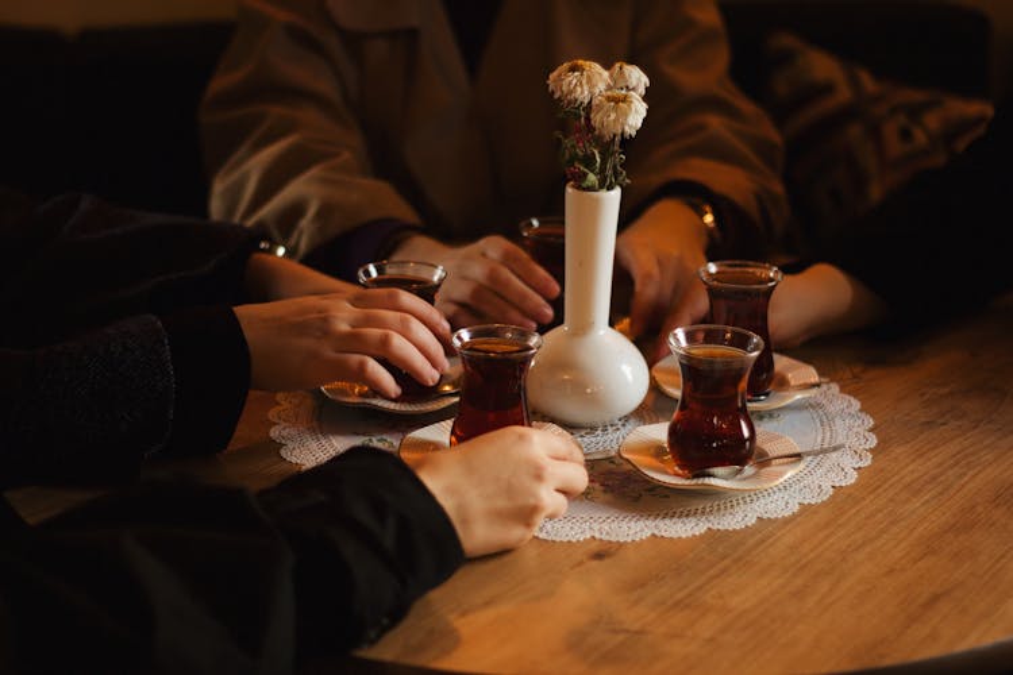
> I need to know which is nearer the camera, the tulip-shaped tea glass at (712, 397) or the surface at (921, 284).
the tulip-shaped tea glass at (712, 397)
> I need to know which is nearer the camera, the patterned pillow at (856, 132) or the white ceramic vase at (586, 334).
the white ceramic vase
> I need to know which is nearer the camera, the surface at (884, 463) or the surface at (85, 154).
the surface at (884, 463)
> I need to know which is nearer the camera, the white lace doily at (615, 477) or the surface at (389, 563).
the surface at (389, 563)
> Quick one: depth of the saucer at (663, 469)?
around 1.093 metres
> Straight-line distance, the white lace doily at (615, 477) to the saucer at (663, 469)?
around 0.035 metres
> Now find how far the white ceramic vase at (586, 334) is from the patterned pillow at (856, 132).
around 0.863 metres
